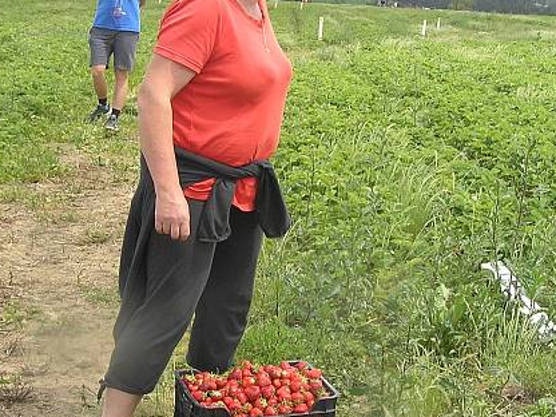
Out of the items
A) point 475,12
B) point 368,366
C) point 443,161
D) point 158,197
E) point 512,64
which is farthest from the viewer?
point 475,12

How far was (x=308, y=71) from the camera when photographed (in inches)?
641

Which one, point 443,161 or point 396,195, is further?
point 443,161

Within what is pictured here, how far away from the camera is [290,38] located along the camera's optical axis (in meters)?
28.6

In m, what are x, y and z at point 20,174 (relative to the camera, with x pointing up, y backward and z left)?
(0.29, -8.94, 2.22)

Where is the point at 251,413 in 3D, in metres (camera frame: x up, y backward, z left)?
(-0.75, -3.77, 0.10)

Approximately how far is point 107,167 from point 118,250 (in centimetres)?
270

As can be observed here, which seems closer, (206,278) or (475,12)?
(206,278)

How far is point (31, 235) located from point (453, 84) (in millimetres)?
8767

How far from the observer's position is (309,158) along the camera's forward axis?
8646mm

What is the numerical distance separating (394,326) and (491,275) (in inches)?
52.7

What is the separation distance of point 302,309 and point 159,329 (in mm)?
1636

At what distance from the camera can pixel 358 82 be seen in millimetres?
15030

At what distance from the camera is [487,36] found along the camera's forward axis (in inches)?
1465

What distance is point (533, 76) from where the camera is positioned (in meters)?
16.8

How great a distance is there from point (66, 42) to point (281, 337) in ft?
61.9

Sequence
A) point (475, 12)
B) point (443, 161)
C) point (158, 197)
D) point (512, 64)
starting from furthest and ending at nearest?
point (475, 12) > point (512, 64) > point (443, 161) > point (158, 197)

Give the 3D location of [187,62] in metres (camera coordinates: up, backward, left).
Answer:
(0.51, -3.62, 0.32)

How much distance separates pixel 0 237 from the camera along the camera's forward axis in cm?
725

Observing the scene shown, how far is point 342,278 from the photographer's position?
202 inches

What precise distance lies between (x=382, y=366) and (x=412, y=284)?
79 cm

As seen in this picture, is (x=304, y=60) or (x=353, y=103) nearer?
(x=353, y=103)

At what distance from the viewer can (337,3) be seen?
65.1m
